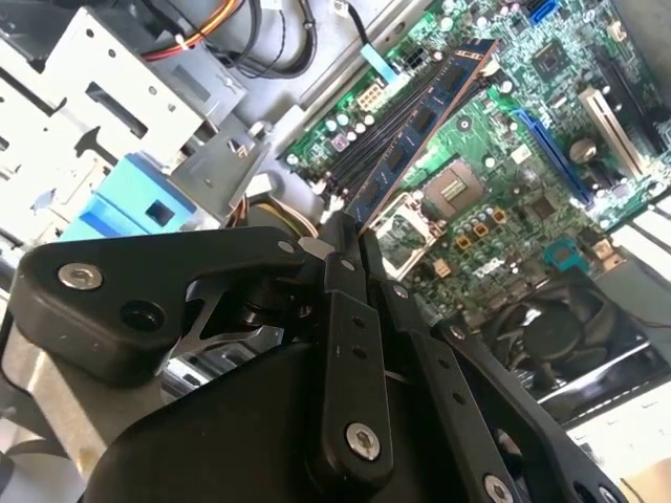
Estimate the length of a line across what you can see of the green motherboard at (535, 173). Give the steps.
True size ≈ 25.0 cm
Opposite edges: (403, 40), (620, 259)
Size in the image = √((620 - 403)² + (259 - 40)²) = 308 px
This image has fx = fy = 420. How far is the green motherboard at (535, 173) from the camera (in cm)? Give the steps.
Distance from the camera = focal length × true size / size in the image = 420 × 25.0 / 308 = 34.1 cm
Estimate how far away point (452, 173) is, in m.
0.34
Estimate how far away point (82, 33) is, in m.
0.17
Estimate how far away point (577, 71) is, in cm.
30.3
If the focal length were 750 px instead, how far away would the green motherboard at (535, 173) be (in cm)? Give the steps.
Distance from the camera = focal length × true size / size in the image = 750 × 25.0 / 308 = 60.9 cm
